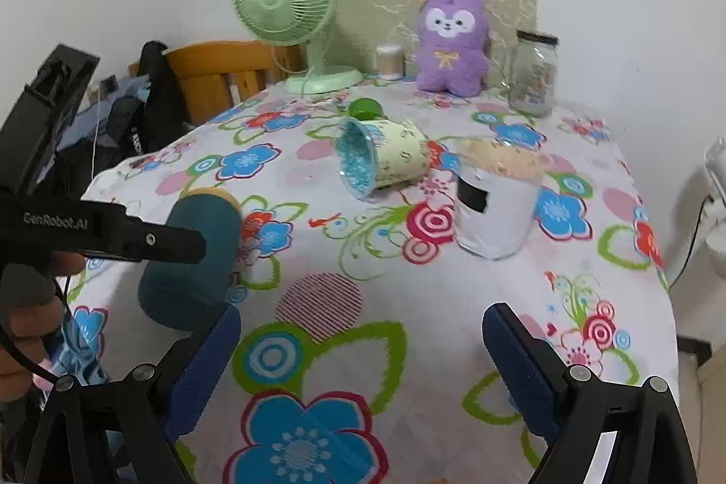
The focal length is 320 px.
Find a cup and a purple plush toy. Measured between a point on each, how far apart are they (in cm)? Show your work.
Cup: at (378, 154), depth ≈ 26.6 cm
Purple plush toy: at (453, 28), depth ≈ 47.2 cm
Gap in the image plane ≈ 31.9 cm
Depth gap = 47.2 - 26.6 = 20.6 cm
Distance = √(gap in the image plane² + depth gap²) = √(31.9² + 20.6²) = 38.0 cm
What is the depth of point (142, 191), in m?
0.36
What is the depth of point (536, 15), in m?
0.45
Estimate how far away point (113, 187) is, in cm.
38.4
